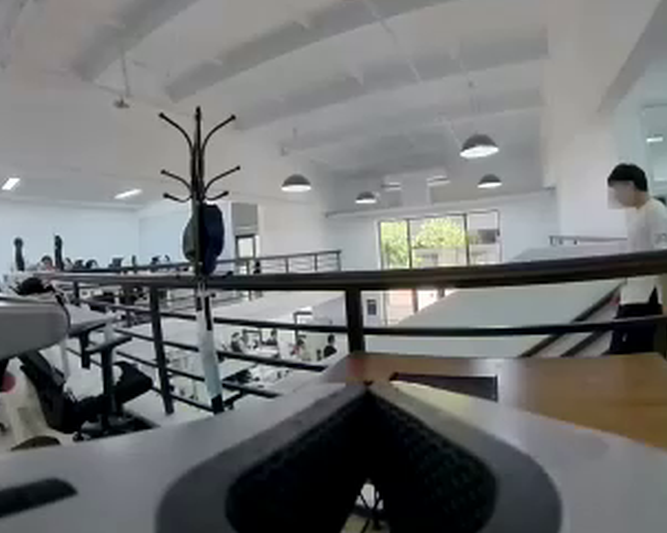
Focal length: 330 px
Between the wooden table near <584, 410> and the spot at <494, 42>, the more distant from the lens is the spot at <494, 42>.
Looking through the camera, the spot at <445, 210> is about 19 ft away.
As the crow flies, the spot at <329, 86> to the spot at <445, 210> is 10 ft.
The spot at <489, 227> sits 19 ft from the camera.
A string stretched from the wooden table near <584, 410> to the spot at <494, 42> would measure 16 ft.
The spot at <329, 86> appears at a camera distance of 17 ft.
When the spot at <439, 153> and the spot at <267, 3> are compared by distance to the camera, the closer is the spot at <267, 3>.
